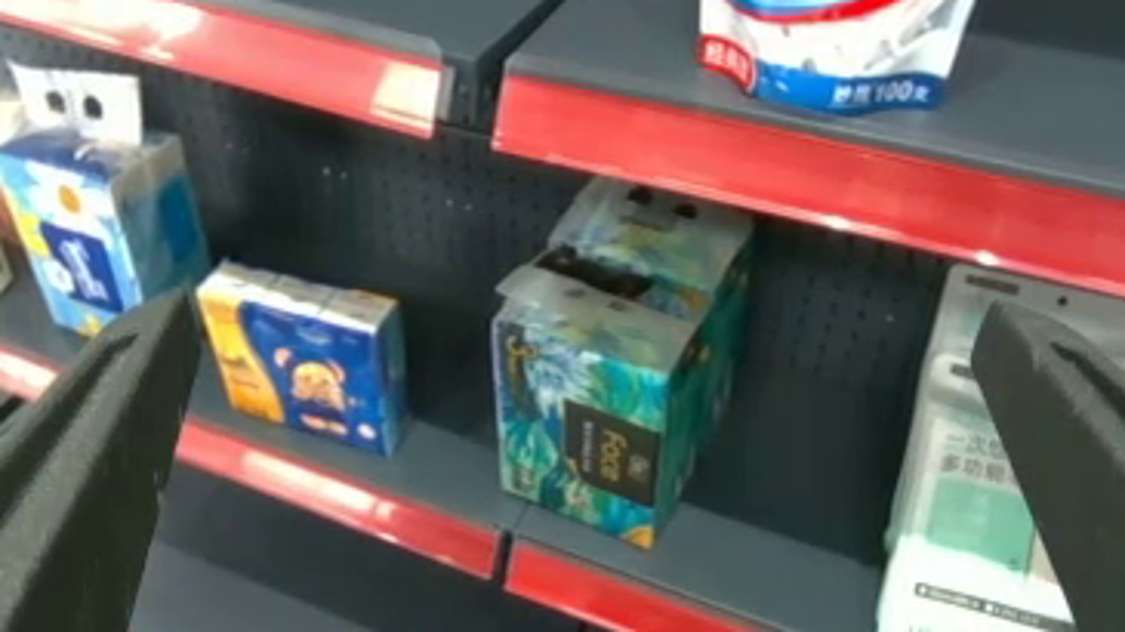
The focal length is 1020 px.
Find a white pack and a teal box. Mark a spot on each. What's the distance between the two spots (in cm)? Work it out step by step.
White pack: at (972, 624), depth ≈ 67.7 cm
Teal box: at (103, 205), depth ≈ 80.7 cm
Offset in the image plane ≈ 70.4 cm
Depth offset = 80.7 - 67.7 = 13.0 cm
Distance = √(offset in the image plane² + depth offset²) = √(70.4² + 13.0²) = 71.6 cm
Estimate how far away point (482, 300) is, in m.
0.978
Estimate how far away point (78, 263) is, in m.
0.869
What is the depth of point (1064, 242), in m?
0.442
